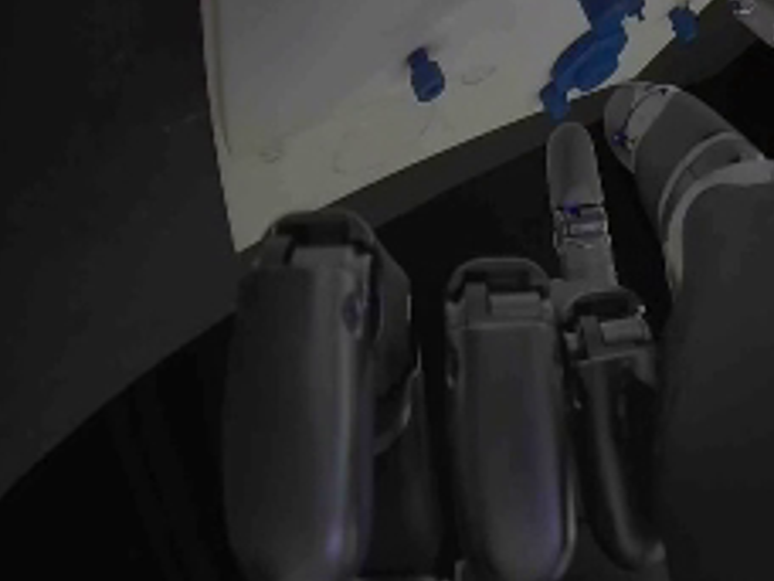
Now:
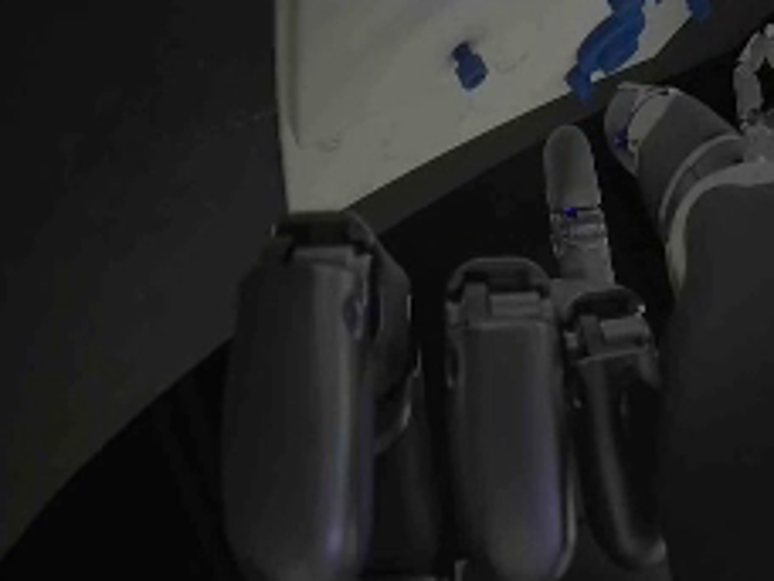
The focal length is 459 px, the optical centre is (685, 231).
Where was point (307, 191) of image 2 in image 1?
[247, 204]
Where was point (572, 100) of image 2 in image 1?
[546, 118]
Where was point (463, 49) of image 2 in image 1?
[419, 55]
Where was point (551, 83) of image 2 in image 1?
[522, 99]
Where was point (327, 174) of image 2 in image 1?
[270, 187]
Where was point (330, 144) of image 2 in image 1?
[273, 153]
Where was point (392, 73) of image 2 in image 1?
[336, 77]
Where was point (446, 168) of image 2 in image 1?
[408, 183]
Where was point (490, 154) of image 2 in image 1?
[457, 171]
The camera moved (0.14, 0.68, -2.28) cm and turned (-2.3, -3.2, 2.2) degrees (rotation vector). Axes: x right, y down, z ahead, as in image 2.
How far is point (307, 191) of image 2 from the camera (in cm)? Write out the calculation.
In image 1: (247, 204)
Lens distortion: too large to triangulate
Estimated depth: about 18.4 cm
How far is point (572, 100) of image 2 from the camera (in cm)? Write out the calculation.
In image 1: (546, 118)
Lens distortion: too large to triangulate
Estimated depth: about 42.2 cm
